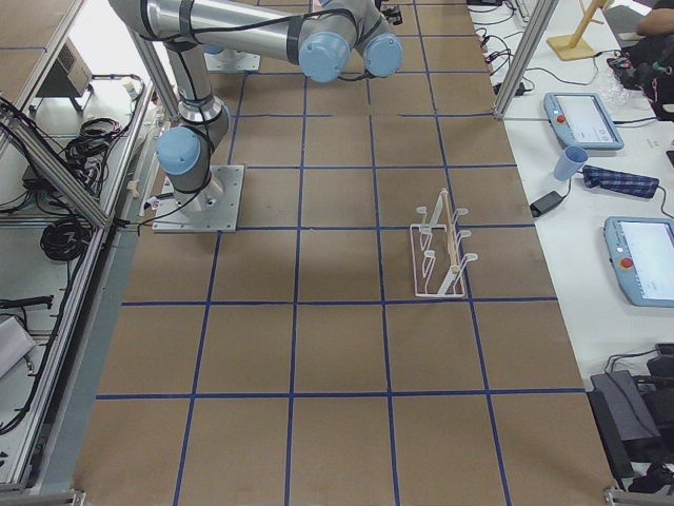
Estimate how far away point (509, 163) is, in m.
1.30
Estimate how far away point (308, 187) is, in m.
1.26
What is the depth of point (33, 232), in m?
1.95
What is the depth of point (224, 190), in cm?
121.1
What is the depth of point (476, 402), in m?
0.93
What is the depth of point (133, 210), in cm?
217.1
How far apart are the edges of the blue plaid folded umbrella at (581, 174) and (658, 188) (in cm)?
23.7
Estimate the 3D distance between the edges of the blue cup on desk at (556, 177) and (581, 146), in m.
0.12
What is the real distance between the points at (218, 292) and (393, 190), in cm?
62.1
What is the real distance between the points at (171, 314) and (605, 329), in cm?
120.4
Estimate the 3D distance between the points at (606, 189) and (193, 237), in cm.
137.5
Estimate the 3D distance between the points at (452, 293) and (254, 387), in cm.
57.3
